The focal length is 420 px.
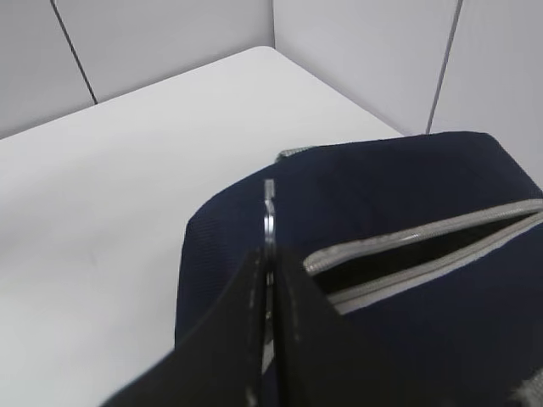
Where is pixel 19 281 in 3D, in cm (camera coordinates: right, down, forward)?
(-29.0, 10.7, 47.8)

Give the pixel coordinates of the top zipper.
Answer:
(411, 234)

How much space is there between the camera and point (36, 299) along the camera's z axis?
45.8 cm

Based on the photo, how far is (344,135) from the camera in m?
0.623

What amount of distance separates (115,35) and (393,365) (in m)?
0.764

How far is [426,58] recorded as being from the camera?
537mm

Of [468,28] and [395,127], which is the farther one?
[395,127]

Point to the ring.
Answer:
[269, 212]

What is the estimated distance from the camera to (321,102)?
69.5 cm

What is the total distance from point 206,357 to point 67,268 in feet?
1.579

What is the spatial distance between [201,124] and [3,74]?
0.315 meters

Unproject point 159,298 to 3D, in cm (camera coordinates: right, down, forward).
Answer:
(-12.1, 11.8, 44.6)

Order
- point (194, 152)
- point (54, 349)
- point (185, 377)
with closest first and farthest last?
point (185, 377) → point (54, 349) → point (194, 152)

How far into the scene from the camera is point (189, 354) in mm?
69

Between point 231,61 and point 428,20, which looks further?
point 231,61

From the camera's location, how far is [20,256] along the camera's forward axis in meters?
0.506

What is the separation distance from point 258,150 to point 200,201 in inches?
4.88

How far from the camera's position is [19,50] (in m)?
0.649

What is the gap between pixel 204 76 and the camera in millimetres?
795
